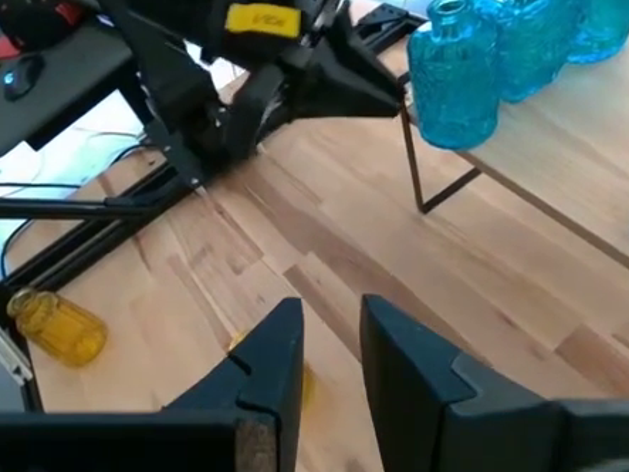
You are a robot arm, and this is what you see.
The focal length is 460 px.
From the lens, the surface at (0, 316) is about 58.1cm away.
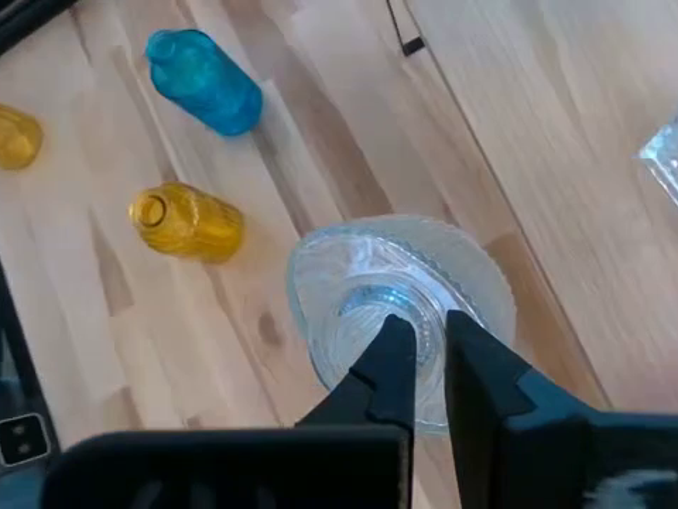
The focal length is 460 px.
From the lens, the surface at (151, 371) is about 46.0cm away.
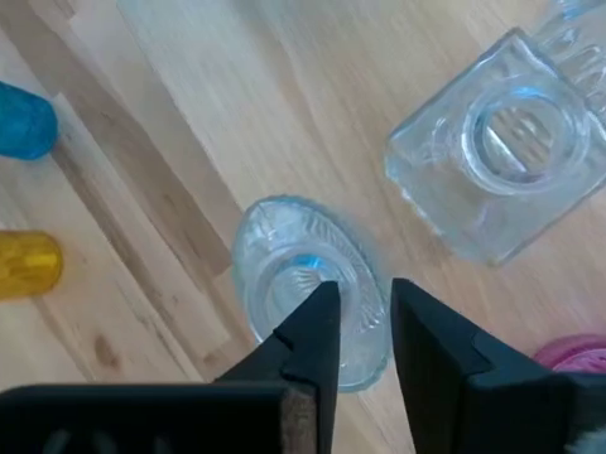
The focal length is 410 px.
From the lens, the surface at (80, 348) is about 38.7cm away.
